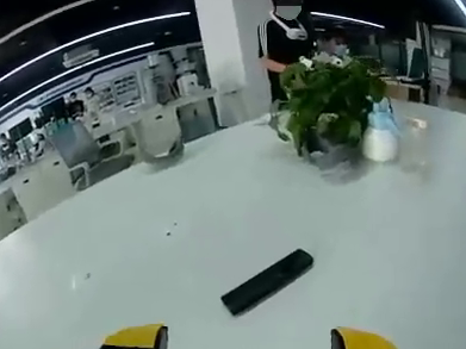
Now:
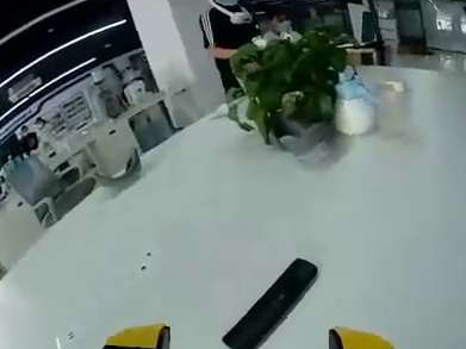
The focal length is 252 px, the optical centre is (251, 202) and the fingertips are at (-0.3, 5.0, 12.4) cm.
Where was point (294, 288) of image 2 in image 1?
[290, 272]
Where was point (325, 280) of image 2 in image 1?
[320, 272]
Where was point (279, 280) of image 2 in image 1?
[278, 263]
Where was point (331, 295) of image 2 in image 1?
[321, 284]
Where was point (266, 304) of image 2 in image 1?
[264, 278]
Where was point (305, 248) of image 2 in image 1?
[308, 241]
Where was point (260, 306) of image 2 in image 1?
[258, 279]
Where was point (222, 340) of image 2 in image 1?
[220, 298]
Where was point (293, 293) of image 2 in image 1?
[289, 274]
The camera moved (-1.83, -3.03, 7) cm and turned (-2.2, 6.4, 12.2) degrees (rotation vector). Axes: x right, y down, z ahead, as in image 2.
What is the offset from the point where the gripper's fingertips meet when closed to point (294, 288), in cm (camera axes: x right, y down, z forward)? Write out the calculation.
Match in image 1: (290, 272)
Lens distortion: too large to triangulate
Depth by eye ≈ 30.5 cm
Right of the camera ≈ 5.6 cm
Down from the camera ≈ 11.0 cm
Offset = (right, down, depth) - fingertips = (5.6, 11.0, 30.5) - (-0.3, 5.0, 12.4) = (5.9, 6.0, 18.1) cm
Between the fingers? no
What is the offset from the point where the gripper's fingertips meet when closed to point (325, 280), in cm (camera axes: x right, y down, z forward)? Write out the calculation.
Match in image 1: (320, 272)
Lens distortion: too large to triangulate
Depth by eye ≈ 30.9 cm
Right of the camera ≈ 9.8 cm
Down from the camera ≈ 10.2 cm
Offset = (right, down, depth) - fingertips = (9.8, 10.2, 30.9) - (-0.3, 5.0, 12.4) = (10.1, 5.2, 18.5) cm
Between the fingers? no
